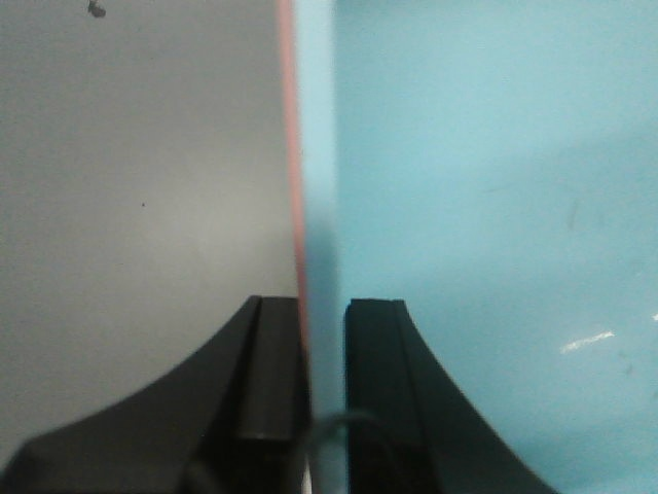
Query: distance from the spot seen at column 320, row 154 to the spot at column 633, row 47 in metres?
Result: 0.156 m.
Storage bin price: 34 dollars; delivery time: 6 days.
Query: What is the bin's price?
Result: 34 dollars
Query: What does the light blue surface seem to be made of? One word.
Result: Plastic
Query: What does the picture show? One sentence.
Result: Two black gripper fingers point toward a pale blue edge with pink along one side, between a grey surface on the left and a light blue surface on the right.
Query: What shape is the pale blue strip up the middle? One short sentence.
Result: It is a long, narrow, nearly straight band.
